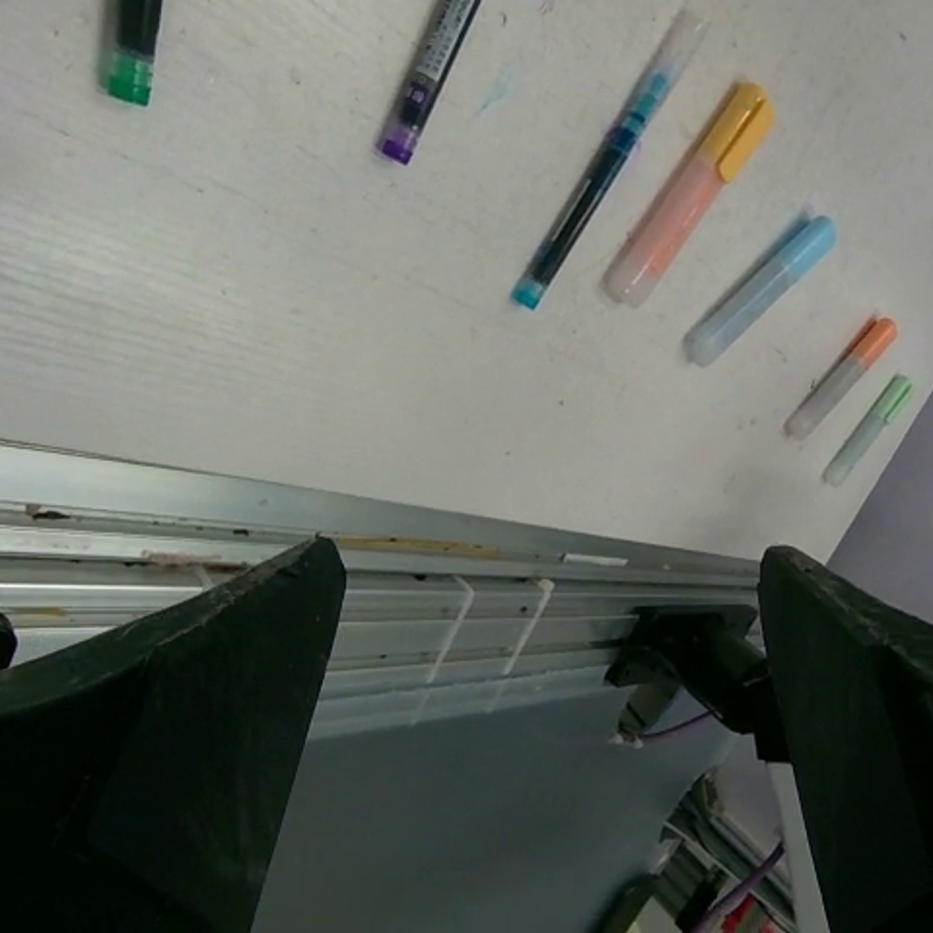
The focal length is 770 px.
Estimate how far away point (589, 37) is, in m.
0.291
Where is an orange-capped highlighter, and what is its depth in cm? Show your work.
Position in the image: (747, 117)
Edge pixels: (619, 300), (765, 91)
Apparent size = √((765 - 619)² + (300 - 91)²) = 255 px
Real size ≈ 11.9 cm
Distance = focal length × real size / apparent size = 770 × 11.9 / 255 = 35.9 cm
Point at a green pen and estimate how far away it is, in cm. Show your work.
Position in the image: (893, 399)
Edge pixels: (830, 485), (909, 379)
Apparent size = √((909 - 830)² + (485 - 379)²) = 132 px
Real size ≈ 12.1 cm
Distance = focal length × real size / apparent size = 770 × 12.1 / 132 = 70.6 cm
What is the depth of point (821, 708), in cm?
11.2
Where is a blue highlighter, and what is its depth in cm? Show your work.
Position in the image: (720, 329)
Edge pixels: (690, 358), (832, 222)
Apparent size = √((832 - 690)² + (358 - 222)²) = 197 px
Real size ≈ 12.0 cm
Distance = focal length × real size / apparent size = 770 × 12.0 / 197 = 46.9 cm
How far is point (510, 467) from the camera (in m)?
0.387
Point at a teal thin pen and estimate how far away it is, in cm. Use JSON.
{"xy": [687, 34], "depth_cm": 32.2}
